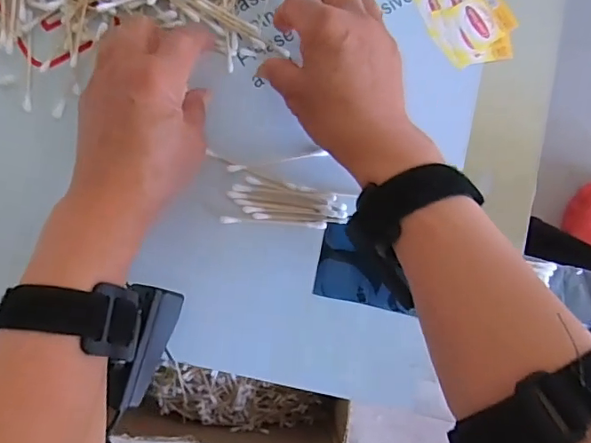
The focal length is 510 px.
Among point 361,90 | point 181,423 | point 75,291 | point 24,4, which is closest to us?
point 75,291

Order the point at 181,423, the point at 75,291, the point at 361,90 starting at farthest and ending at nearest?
the point at 181,423 > the point at 361,90 > the point at 75,291

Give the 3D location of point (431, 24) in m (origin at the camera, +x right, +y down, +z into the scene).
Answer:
(0.105, -0.152, 0.378)

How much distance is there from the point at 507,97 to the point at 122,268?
31.3cm

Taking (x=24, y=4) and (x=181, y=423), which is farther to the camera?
(x=181, y=423)

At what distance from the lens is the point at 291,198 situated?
1.187 feet

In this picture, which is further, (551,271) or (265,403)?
(265,403)

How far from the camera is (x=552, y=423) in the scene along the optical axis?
0.196 m

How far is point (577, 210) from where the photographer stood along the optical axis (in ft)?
2.710

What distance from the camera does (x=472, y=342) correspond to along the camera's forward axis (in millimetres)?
242

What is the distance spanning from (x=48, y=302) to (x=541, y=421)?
227 mm

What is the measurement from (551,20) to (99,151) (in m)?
0.348

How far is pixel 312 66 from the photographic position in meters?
0.293

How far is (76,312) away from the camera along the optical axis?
0.251 m

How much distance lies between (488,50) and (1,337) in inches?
14.51

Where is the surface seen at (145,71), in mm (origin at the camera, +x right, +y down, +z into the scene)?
(-83, -83, 280)

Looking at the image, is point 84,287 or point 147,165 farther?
point 147,165

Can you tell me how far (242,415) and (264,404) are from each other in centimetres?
3.6

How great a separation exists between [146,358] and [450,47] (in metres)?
0.305

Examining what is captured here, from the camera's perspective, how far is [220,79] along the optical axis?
1.207 feet

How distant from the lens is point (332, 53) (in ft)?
0.935

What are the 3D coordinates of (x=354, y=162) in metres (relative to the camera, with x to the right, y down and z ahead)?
(0.033, -0.034, 0.284)

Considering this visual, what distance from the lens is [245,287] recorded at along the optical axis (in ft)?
1.224
